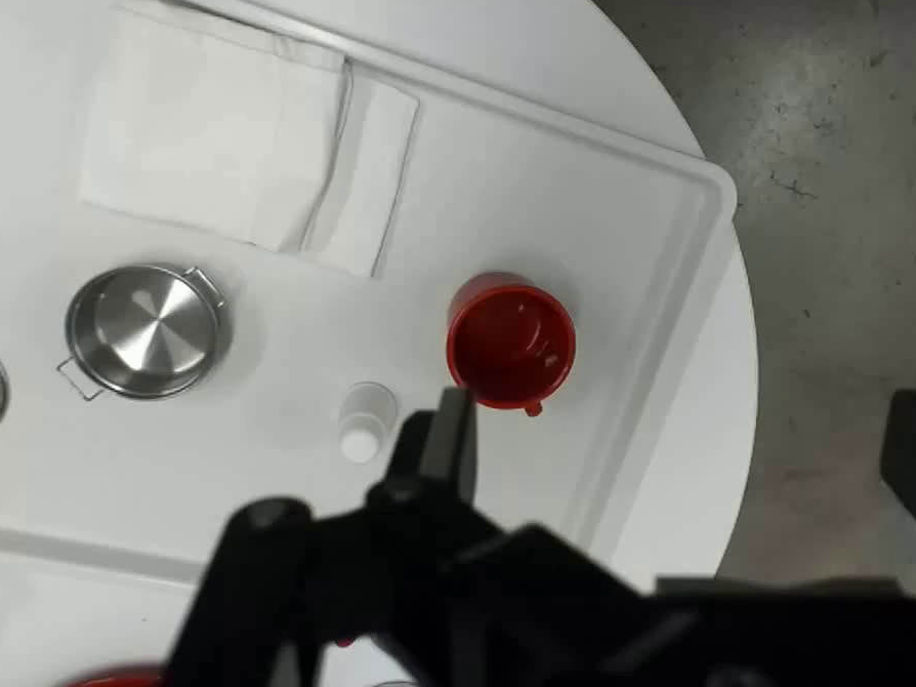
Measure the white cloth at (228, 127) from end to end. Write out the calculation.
Real span: about 16.1 cm
Opposite edges: (95, 93), (333, 154)
Span in the image = sqrt((333 - 95)^2 + (154 - 93)^2) = 246 px
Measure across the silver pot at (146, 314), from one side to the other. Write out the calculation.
Real span: about 9.8 cm
Opposite edges: (141, 264), (143, 398)
Span in the image = sqrt((143 - 141)^2 + (398 - 264)^2) = 134 px
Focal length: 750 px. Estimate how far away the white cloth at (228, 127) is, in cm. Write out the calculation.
Depth = focal length * real span / span in the image = 750 * 16.1 / 246 = 49.1 cm
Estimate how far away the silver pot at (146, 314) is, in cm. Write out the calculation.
Depth = focal length * real span / span in the image = 750 * 9.8 / 134 = 54.9 cm
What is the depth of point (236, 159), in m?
0.52
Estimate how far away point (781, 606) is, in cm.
9.5
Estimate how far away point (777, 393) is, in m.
1.57
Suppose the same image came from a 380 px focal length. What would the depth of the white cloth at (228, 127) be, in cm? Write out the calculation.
Depth = focal length * real span / span in the image = 380 * 16.1 / 246 = 24.9 cm
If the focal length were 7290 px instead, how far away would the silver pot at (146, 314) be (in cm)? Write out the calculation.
Depth = focal length * real span / span in the image = 7290 * 9.8 / 134 = 533.1 cm
